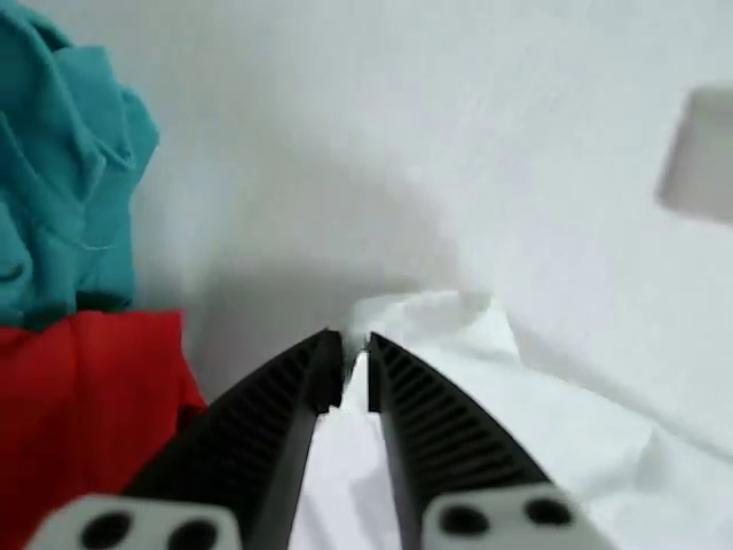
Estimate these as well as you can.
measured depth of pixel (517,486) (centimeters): 8
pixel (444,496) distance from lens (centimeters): 8
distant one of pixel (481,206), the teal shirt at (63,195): pixel (481,206)
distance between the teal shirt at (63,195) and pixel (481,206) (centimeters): 14
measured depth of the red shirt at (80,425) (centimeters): 12
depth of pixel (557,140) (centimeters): 20
